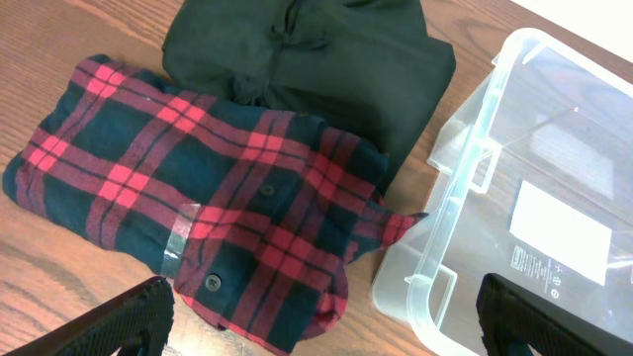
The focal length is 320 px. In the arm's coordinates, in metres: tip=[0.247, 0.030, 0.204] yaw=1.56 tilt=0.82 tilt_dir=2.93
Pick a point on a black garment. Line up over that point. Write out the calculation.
Black garment: pixel (337, 59)
Where the gripper would land: (275, 292)
Offset right in the image: about 0.053 m
Offset up in the image: about 0.223 m
Image right, in the arm's axes = (cos(yaw), sin(yaw)) = (cos(1.56), sin(1.56)) = (0.011, 1.000)
Image up, in the arm's axes = (-sin(yaw), cos(yaw)) = (-1.000, 0.011)
Move = offset right * image right + offset up * image up = 0.053 * (0.011, 1.000) + 0.223 * (-1.000, 0.011) = (-0.222, 0.055) m
Target = tip + move = (0.247, 0.030) + (-0.222, 0.055) = (0.025, 0.085) m
Length of the move = sqrt((-0.222)^2 + 0.055^2) = 0.229 m
Lined up before the move (within 0.02 m)? 0.229 >= 0.02, so no
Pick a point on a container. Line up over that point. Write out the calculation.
Container: pixel (528, 222)
Where the gripper would land: (275, 292)
Offset right in the image: about 0.286 m
Offset up in the image: about 0.078 m
Image right, in the arm's axes = (cos(yaw), sin(yaw)) = (cos(1.56), sin(1.56)) = (0.011, 1.000)
Image up, in the arm's axes = (-sin(yaw), cos(yaw)) = (-1.000, 0.011)
Move = offset right * image right + offset up * image up = 0.286 * (0.011, 1.000) + 0.078 * (-1.000, 0.011) = (-0.075, 0.287) m
Target = tip + move = (0.247, 0.030) + (-0.075, 0.287) = (0.172, 0.317) m
Length of the move = sqrt((-0.075)^2 + 0.287^2) = 0.297 m
Lined up before the move (within 0.02 m)? 0.297 >= 0.02, so no
